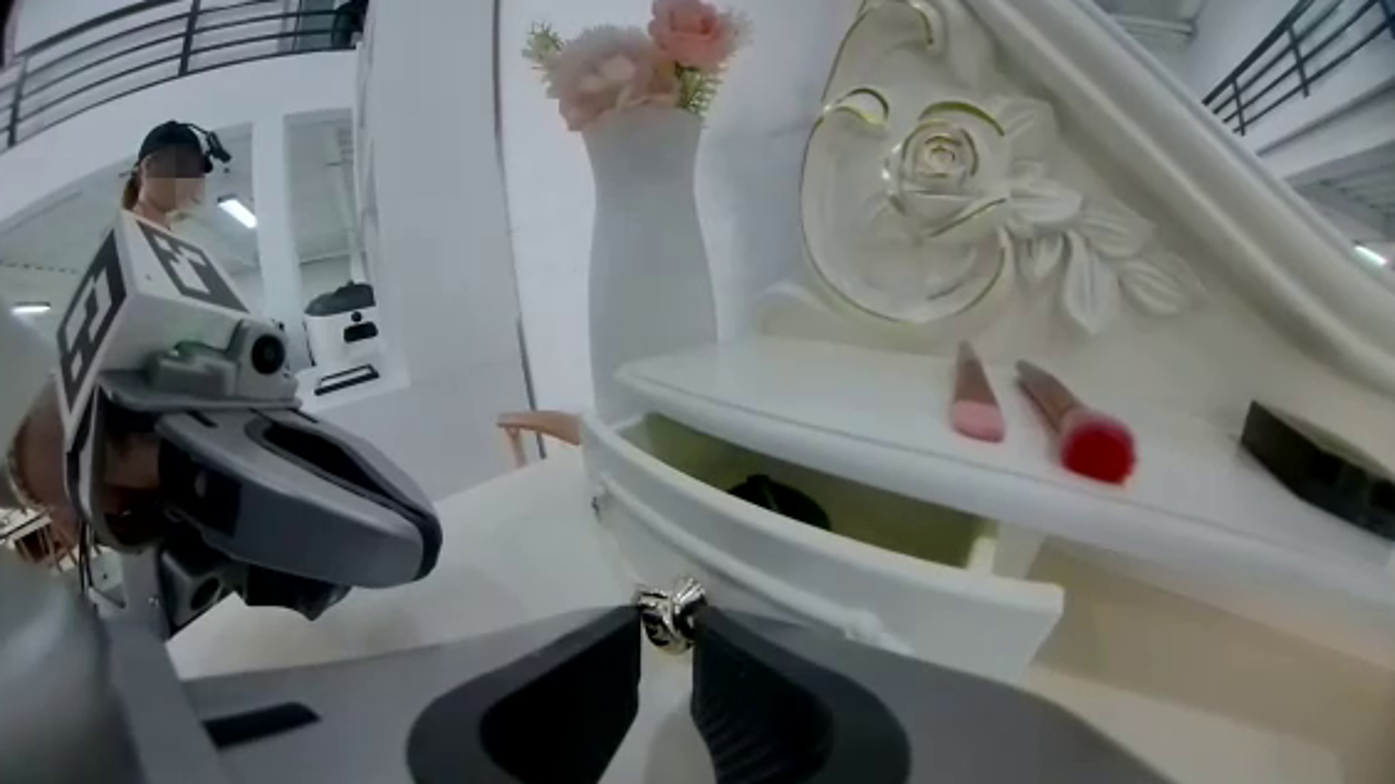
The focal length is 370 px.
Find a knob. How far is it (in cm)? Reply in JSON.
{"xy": [674, 609], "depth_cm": 9.1}
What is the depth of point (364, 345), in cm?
153.9
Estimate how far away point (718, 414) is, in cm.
12.7
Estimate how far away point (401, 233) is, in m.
0.563
